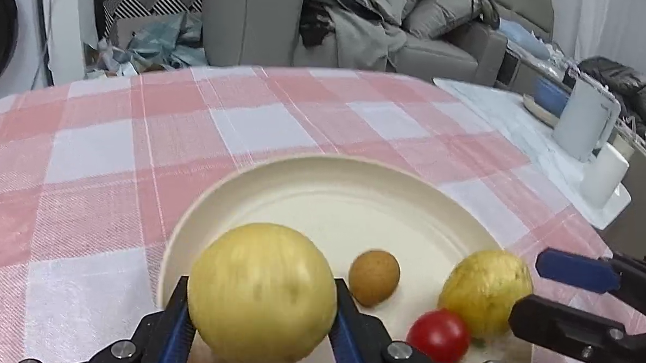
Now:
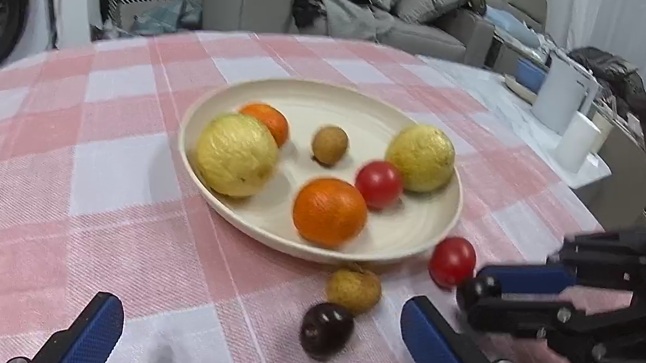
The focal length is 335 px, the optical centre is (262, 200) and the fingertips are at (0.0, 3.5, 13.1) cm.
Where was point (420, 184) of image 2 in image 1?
[487, 331]
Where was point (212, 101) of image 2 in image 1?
[213, 197]
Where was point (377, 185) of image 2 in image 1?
[438, 346]
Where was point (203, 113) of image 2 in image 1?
[200, 217]
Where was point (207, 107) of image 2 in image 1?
[206, 207]
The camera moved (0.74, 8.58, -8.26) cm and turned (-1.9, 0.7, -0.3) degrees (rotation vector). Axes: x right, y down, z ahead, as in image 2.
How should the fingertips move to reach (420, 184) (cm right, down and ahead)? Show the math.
Same point in image 1: (487, 331)
Lens distortion: too large to triangulate
Depth by eye: about 24.6 cm
Right of the camera: about 12.7 cm
Down from the camera: about -1.3 cm
From the fingertips = (right, down, depth) - fingertips = (12.7, -1.3, 24.6) - (0.0, 3.5, 13.1) = (12.7, -4.8, 11.5) cm
If I closed now, would that point be between the fingertips? no
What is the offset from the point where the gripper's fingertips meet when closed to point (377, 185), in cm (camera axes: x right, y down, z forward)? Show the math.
Same point in image 1: (438, 346)
Lens distortion: too large to triangulate
Depth by eye: about 23.3 cm
Right of the camera: about 8.3 cm
Down from the camera: about -1.1 cm
From the fingertips = (right, down, depth) - fingertips = (8.3, -1.1, 23.3) - (0.0, 3.5, 13.1) = (8.3, -4.6, 10.2) cm
If I closed now, would that point be between the fingertips? no
